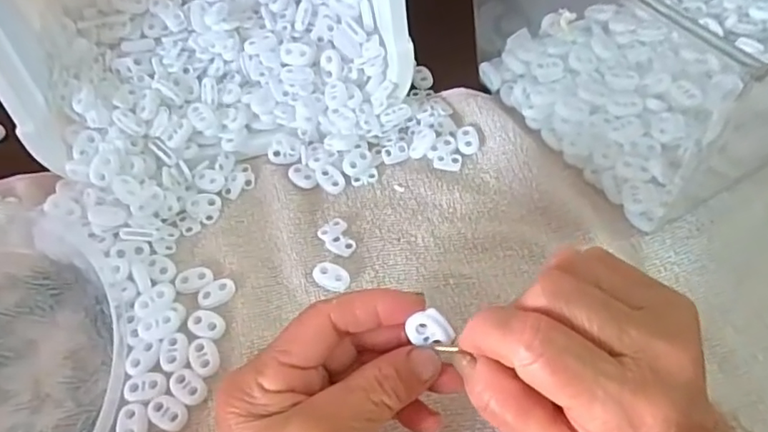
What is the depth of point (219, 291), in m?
0.327
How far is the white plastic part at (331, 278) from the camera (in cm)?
33.1
